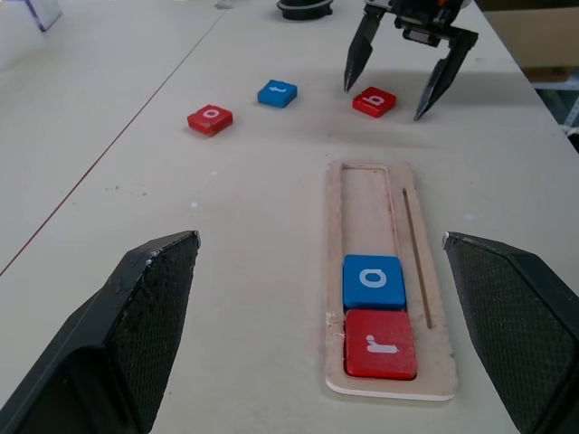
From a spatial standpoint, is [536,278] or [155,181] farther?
[155,181]

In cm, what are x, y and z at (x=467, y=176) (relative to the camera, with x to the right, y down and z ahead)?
(13.0, -3.3, 26.0)

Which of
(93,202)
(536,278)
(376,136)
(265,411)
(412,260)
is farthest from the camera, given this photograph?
(376,136)

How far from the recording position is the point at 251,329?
18.1 centimetres

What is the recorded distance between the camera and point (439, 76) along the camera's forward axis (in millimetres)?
293

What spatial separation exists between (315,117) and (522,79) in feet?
0.77

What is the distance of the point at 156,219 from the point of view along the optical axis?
23.9 cm

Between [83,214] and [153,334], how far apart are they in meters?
0.21

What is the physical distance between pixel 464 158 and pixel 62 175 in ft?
1.03

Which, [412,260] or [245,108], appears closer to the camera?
[412,260]

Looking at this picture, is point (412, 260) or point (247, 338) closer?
point (247, 338)

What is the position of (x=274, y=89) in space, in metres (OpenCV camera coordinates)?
(-0.016, -0.128, 0.342)

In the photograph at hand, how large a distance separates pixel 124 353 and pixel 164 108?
32.4cm

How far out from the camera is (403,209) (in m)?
0.23

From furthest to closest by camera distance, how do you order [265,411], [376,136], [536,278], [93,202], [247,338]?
1. [376,136]
2. [93,202]
3. [247,338]
4. [265,411]
5. [536,278]

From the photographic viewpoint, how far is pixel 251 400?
15.8cm

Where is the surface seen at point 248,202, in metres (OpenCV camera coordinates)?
(-0.030, -0.013, 0.246)

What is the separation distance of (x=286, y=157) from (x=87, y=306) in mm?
231

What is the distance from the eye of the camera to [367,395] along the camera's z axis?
0.521 feet

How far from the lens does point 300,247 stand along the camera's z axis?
217 mm

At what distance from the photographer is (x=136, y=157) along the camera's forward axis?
0.943 ft

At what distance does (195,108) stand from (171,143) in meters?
0.06

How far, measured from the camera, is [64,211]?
0.25 m
